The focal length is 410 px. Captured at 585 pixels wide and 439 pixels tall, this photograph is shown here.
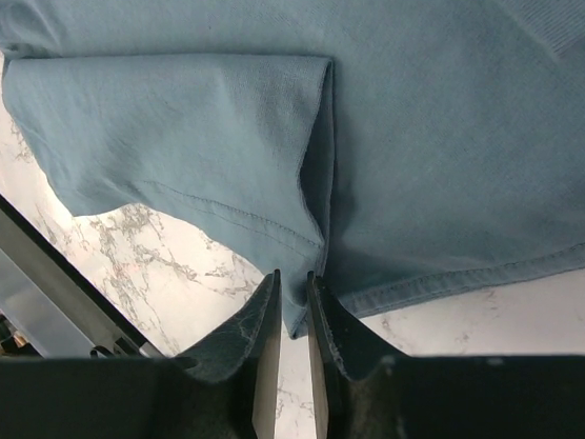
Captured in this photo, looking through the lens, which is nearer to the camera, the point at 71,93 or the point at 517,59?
the point at 517,59

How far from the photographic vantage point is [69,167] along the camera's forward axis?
216mm

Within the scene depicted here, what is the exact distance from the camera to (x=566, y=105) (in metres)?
0.091

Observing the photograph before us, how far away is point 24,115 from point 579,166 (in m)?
0.249

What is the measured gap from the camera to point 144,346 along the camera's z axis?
15.75 inches

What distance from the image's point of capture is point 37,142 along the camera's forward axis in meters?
0.227

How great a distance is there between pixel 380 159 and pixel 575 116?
0.169ft

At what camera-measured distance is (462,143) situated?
0.109 metres

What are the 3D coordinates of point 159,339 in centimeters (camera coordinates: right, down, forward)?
(-11.6, 10.5, 35.8)

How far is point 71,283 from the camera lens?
43.1 cm

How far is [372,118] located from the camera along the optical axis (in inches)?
4.80

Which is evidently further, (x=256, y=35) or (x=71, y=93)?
(x=71, y=93)

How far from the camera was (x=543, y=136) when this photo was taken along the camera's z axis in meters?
0.097

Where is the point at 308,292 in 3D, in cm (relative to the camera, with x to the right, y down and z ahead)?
(0.6, 2.6, 14.7)

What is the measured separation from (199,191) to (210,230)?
0.023 metres

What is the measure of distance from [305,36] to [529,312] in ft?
0.358

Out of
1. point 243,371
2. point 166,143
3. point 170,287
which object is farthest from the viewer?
point 170,287

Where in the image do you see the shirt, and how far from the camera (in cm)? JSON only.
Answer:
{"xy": [437, 134], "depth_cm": 11.2}
